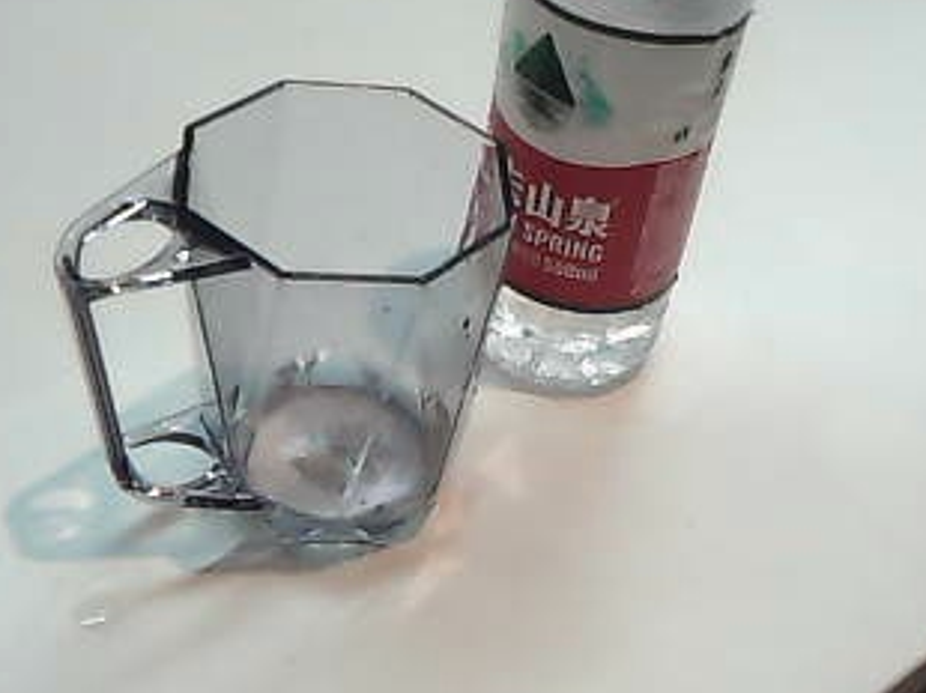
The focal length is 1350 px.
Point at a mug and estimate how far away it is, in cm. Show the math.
Pixel: (330, 222)
Opposite edges: (210, 506), (333, 84)
Span in pixels = sqrt((333 - 210)^2 + (506 - 84)^2) = 440 px
Actual span ≈ 11.3 cm
Distance = focal length * actual span / span in pixels = 1350 * 11.3 / 440 = 34.7 cm
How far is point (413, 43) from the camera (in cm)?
55.1
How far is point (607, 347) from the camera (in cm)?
41.3
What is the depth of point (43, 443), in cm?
38.1
